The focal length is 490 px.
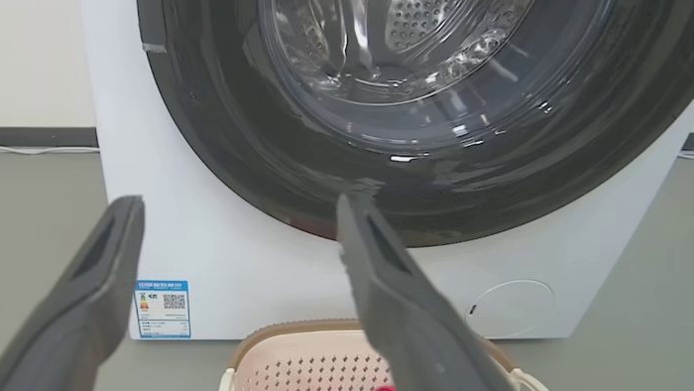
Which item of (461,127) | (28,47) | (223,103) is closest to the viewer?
(223,103)

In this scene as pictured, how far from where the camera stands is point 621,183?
1.980 ft

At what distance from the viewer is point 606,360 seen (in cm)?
77.0

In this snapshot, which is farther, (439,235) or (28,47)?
(28,47)

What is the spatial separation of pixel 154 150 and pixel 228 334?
293 millimetres

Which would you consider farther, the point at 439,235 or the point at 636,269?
the point at 636,269

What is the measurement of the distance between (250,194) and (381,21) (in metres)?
0.209

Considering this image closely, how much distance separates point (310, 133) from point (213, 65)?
0.119 meters

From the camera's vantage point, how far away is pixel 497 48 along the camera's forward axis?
1.688 ft

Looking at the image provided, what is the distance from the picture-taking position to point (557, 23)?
50.0cm

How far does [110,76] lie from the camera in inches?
16.56

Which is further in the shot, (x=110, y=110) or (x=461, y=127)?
(x=461, y=127)

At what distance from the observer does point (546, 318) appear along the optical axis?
71.5 centimetres

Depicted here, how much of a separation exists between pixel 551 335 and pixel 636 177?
25.6 cm

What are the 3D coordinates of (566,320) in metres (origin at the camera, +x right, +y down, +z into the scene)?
(0.287, 0.166, 0.723)

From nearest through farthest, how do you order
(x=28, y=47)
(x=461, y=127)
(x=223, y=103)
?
(x=223, y=103) < (x=461, y=127) < (x=28, y=47)

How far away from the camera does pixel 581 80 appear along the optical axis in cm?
51.8

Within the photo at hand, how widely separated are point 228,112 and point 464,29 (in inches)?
9.69

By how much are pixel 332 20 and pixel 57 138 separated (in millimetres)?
899

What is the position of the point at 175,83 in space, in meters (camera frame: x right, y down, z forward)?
(-0.149, -0.098, 0.403)

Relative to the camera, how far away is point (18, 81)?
3.162 feet

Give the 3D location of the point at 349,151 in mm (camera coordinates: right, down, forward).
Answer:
(0, -45, 496)

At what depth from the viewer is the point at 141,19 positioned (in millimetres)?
366
